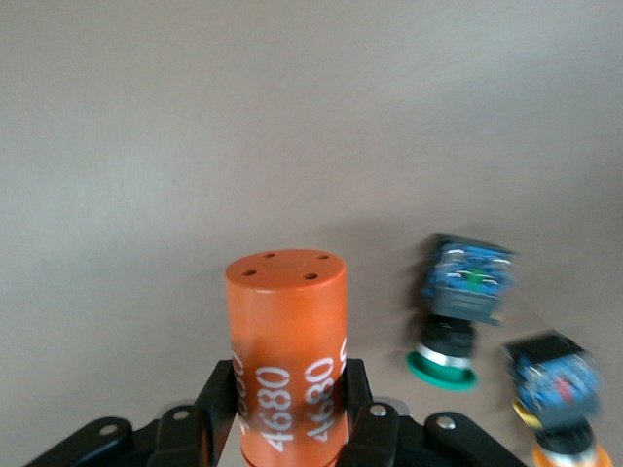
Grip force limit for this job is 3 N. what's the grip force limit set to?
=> The grip force limit is 3 N.
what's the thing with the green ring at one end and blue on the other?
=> It looks like a small electrical part, with a black body, a silver collar and a green ring.
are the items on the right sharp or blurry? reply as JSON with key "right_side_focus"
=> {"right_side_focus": "blurry"}
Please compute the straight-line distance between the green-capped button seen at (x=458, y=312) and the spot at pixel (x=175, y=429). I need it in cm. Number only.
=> 14.4
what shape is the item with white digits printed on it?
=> upright cylinder
